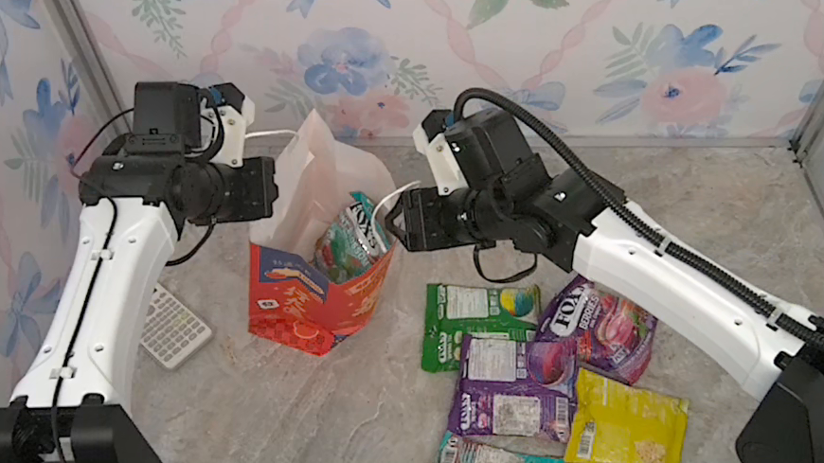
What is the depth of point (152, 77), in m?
1.163
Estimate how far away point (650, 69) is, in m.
1.162
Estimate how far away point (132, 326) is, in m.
0.514
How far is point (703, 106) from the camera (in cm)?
122.3
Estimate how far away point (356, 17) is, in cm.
108.3
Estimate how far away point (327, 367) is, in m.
0.962
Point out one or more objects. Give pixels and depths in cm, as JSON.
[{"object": "white calculator", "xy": [173, 331], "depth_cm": 98.0}, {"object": "yellow snack packet", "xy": [611, 417], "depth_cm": 88.2}]
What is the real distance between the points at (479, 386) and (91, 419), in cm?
55.9
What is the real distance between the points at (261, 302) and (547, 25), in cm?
60.0
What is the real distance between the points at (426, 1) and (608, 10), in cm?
27.6
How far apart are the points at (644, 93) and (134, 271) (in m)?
0.930
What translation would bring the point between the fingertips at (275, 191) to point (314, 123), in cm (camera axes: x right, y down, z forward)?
3.9, -8.8, 5.2
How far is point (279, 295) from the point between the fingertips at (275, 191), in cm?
13.5
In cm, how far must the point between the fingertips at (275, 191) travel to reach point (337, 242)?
14.6
